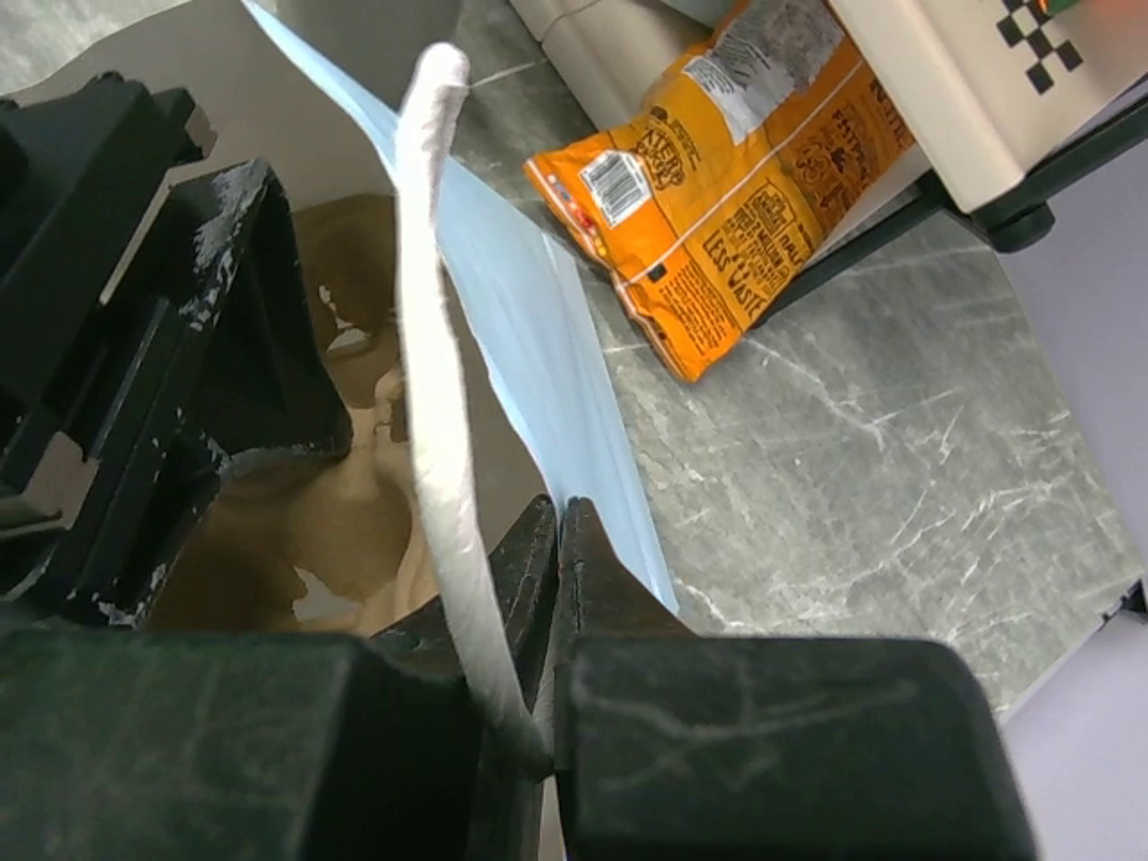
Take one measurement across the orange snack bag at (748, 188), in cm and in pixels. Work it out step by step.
Real size ~ 15.3 cm
Edge pixels: (663, 76), (804, 262)
Apparent size = sqrt((804 - 663)**2 + (262 - 76)**2) = 233 px
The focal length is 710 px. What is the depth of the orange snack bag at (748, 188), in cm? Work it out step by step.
Distance from the camera = focal length * real size / apparent size = 710 * 15.3 / 233 = 46.6 cm
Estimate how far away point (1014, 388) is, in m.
0.595
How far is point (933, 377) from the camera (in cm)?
56.7
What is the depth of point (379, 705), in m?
0.037
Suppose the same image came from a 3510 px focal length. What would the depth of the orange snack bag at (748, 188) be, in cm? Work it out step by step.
Distance from the camera = focal length * real size / apparent size = 3510 * 15.3 / 233 = 230.5 cm
